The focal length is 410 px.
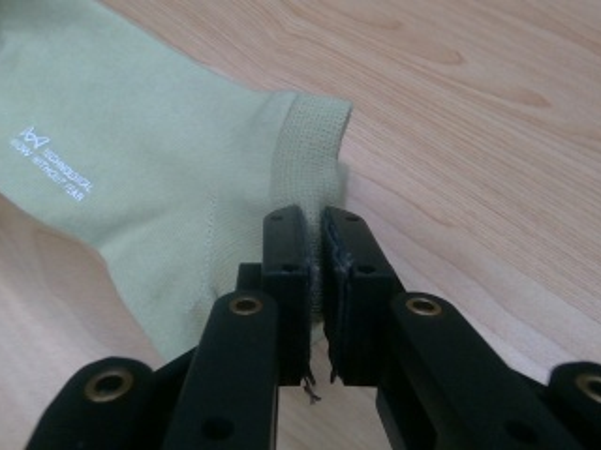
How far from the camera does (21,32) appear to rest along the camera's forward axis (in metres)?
0.140

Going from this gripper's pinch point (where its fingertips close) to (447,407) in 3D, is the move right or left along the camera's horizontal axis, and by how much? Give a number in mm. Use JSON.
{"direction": "right", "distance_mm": 18}

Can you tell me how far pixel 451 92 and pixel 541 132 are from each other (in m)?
0.049

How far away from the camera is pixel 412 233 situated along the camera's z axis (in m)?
0.192

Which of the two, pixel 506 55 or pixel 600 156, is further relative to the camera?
pixel 506 55

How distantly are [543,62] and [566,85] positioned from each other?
0.018 m

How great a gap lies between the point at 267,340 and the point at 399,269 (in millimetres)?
130

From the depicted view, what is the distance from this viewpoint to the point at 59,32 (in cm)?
13.8

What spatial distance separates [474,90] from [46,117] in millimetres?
207

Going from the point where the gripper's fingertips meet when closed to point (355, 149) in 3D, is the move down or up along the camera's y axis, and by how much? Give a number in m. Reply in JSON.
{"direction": "up", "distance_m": 0.045}

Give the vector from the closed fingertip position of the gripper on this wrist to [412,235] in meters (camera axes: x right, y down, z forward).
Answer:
(0.051, -0.002, 0.079)

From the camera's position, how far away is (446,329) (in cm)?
6.8

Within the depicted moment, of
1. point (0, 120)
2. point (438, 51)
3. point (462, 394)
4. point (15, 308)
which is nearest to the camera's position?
point (462, 394)

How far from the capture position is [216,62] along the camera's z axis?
232mm

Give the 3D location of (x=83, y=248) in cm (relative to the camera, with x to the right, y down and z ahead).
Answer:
(-10.1, 1.1, 18.2)

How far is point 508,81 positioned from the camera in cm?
23.1

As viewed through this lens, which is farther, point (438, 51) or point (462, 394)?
point (438, 51)

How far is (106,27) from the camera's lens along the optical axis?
13.7cm

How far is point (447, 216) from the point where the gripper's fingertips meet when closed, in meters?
0.108

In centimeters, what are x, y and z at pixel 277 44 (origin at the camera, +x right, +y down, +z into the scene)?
(-1.4, -10.6, 23.9)

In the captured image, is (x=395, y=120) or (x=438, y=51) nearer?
(x=395, y=120)

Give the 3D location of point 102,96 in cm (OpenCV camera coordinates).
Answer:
(-6.3, -4.1, 12.5)

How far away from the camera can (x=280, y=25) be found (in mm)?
246

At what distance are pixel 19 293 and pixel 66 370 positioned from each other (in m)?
0.043

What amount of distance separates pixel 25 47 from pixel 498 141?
214mm

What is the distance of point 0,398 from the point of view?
0.496 ft

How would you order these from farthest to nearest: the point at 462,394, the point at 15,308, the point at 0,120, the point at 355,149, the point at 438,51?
the point at 438,51 > the point at 355,149 > the point at 15,308 > the point at 0,120 > the point at 462,394
